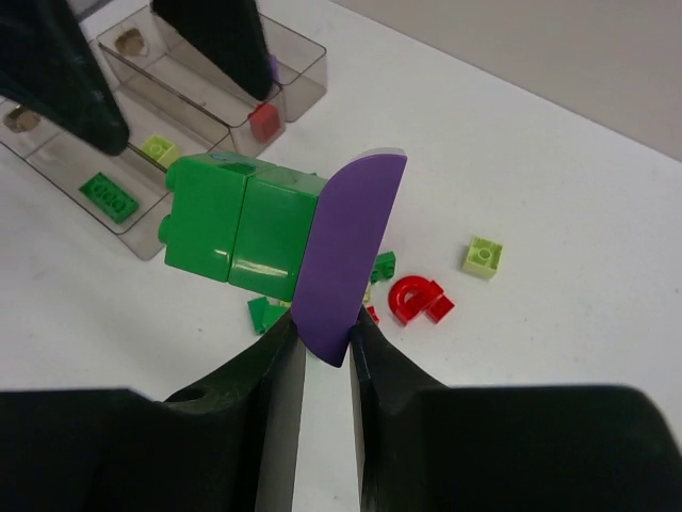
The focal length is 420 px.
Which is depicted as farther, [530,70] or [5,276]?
[530,70]

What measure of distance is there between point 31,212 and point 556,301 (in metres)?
0.571

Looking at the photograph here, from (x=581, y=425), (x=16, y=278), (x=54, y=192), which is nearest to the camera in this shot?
(x=581, y=425)

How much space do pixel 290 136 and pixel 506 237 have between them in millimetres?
277

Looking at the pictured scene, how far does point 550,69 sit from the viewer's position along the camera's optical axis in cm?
50.2

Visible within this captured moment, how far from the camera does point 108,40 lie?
502mm

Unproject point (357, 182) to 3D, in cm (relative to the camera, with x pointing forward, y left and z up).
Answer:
(11.0, -0.4, 2.0)

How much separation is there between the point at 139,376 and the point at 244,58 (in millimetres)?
312

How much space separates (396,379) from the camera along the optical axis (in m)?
0.082

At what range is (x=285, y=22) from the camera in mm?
601

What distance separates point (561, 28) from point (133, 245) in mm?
521

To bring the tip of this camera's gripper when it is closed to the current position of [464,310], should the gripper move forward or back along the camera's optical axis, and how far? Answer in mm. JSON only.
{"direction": "forward", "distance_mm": 267}

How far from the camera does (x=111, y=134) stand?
131mm

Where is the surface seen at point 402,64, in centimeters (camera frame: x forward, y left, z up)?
(56.3, -8.0, 26.1)

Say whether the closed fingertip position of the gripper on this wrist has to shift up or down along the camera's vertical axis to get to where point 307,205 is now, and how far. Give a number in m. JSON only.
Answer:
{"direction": "up", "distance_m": 0.034}

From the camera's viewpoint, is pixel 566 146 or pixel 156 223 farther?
pixel 566 146

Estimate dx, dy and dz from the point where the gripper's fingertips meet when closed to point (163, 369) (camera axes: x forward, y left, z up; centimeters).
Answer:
(24.2, 16.3, -8.4)

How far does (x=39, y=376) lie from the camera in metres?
0.388

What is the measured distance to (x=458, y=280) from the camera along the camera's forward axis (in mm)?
431

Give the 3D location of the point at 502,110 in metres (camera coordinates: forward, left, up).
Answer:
(0.528, -0.201, 0.187)

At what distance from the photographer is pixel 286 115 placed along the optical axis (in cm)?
50.1

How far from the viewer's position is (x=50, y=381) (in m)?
0.386

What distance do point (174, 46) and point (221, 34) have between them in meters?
0.449

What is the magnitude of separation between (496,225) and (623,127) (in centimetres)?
21.6

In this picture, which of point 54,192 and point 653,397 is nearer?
point 653,397

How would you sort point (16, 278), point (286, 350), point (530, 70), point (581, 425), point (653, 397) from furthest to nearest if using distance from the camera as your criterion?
1. point (530, 70)
2. point (16, 278)
3. point (653, 397)
4. point (286, 350)
5. point (581, 425)

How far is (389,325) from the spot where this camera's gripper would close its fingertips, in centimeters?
27.0
